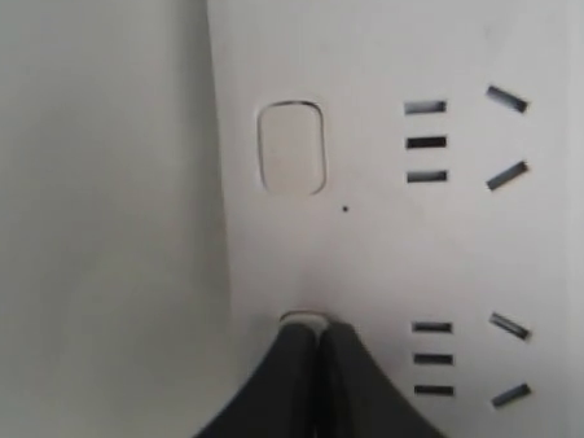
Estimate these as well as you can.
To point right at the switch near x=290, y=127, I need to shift 0.005 metres left and 0.047 metres up.
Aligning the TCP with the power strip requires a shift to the right.
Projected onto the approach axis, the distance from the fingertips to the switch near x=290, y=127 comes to 0.019 metres.
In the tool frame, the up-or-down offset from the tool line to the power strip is 0.056 metres up.
